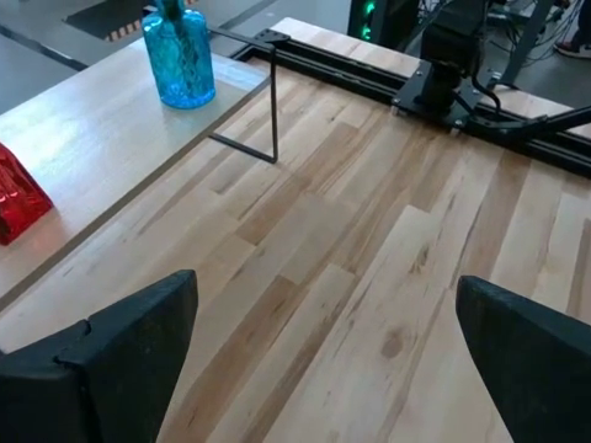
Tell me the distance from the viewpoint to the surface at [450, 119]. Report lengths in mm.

654 millimetres.

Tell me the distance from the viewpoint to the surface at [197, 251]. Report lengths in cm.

49.9 centimetres.

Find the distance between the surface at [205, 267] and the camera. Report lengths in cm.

48.5 centimetres.

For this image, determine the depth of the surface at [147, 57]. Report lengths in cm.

50.5 centimetres.

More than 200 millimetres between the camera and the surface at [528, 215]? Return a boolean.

True

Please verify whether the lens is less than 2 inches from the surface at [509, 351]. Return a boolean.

False

